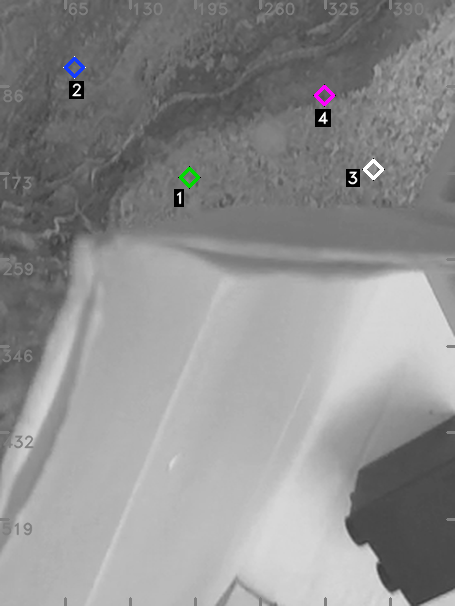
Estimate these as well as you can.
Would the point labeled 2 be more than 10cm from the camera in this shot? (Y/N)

Y.

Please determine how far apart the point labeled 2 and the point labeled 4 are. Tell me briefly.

Around 9.1cm, point to point.

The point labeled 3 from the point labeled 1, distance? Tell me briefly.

Best guess: 6.2cm.

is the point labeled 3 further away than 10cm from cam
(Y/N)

Y.

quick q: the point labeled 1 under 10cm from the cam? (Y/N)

N.

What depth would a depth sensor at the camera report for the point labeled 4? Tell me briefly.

Approximately 20.2cm.

